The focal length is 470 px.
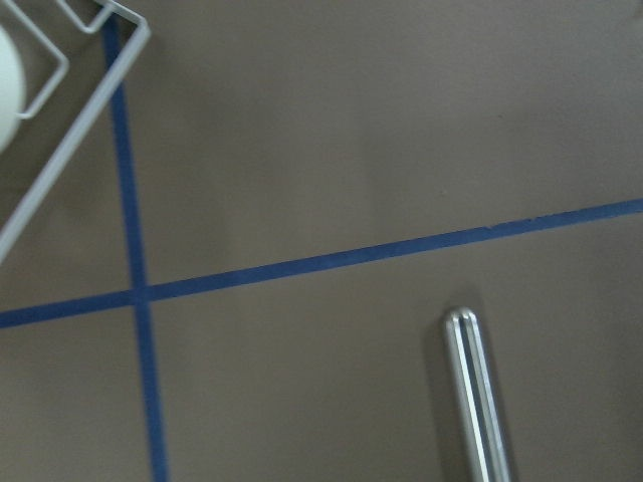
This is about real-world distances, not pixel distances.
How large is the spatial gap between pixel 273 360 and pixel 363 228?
104 millimetres

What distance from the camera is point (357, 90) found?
12.60 inches

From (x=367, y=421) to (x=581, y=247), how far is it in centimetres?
19.3

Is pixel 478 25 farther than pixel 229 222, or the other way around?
pixel 478 25

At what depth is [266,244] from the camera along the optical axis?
303 millimetres

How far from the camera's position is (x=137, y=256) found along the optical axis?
0.292 meters

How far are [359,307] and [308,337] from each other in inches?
1.50

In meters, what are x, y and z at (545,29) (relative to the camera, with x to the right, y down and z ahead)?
(0.164, -0.158, 0.343)

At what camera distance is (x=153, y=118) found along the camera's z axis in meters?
0.300

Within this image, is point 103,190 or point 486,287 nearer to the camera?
point 103,190

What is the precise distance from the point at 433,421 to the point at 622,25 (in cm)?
32.4

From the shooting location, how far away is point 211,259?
11.71 inches

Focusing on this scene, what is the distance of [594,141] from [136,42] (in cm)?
32.5

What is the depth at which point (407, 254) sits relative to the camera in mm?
314

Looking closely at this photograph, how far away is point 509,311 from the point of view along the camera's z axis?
0.320 metres

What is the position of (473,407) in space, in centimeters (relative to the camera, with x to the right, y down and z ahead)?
(9.7, 10.4, 29.8)

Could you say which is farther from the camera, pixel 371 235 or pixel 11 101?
pixel 371 235

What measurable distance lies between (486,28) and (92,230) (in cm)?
30.3

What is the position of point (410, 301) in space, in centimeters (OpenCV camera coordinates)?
(5.9, 3.9, 31.1)

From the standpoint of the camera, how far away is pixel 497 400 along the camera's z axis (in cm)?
31.4

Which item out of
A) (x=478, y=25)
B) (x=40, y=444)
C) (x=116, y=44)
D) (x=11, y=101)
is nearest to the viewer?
(x=11, y=101)

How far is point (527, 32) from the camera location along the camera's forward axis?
341mm

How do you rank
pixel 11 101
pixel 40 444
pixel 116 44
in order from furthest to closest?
pixel 116 44
pixel 40 444
pixel 11 101
